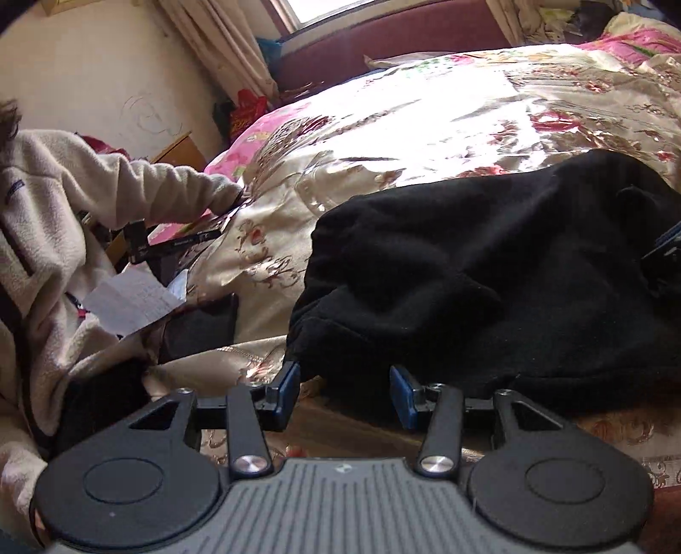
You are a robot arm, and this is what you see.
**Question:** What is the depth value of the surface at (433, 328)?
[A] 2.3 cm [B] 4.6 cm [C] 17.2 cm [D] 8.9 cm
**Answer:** C

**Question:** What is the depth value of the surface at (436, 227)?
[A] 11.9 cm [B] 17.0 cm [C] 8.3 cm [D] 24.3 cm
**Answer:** D

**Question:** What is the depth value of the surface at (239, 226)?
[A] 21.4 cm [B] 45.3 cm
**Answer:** B

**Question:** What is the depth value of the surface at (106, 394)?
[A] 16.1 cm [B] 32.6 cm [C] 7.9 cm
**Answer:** B

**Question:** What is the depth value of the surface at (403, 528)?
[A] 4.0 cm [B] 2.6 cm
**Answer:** A

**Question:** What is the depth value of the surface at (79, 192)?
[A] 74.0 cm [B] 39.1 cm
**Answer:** B

